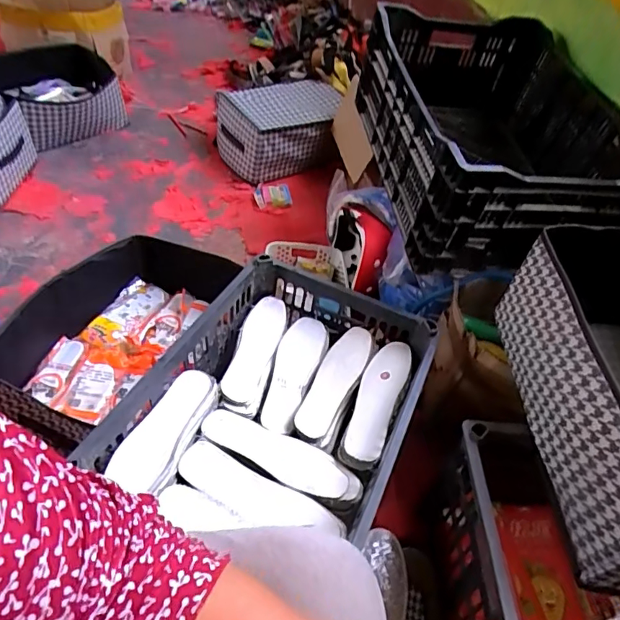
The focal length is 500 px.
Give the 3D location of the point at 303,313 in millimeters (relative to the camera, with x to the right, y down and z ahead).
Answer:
(-12, 7, 893)

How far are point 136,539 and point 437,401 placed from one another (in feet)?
2.320

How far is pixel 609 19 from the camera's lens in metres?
1.037

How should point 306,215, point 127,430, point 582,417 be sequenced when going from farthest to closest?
point 306,215 > point 127,430 > point 582,417

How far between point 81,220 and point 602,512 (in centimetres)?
136.0

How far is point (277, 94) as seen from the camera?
163.5 cm

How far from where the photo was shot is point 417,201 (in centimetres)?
88.2

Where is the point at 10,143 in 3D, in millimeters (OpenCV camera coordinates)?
(-856, -475, 1416)

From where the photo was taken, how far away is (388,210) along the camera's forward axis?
1.146 m

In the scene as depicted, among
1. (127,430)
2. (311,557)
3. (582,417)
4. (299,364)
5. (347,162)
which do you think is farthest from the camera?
(347,162)

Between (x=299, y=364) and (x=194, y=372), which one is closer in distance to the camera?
(x=194, y=372)

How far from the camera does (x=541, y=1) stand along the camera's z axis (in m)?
1.164

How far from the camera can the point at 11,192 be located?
4.638 ft

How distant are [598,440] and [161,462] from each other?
51.8cm

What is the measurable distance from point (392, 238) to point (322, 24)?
1.358 metres

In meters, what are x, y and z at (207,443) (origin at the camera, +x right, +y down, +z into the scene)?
(-0.145, 0.189, 0.703)

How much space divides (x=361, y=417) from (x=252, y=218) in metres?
0.854

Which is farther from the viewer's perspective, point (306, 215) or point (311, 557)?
point (306, 215)

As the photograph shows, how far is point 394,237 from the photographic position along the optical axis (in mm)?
1069

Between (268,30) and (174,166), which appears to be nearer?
(174,166)

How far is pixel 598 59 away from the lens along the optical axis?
106.3 cm

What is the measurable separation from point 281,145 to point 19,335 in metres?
0.914

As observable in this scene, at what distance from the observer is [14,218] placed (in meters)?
1.385
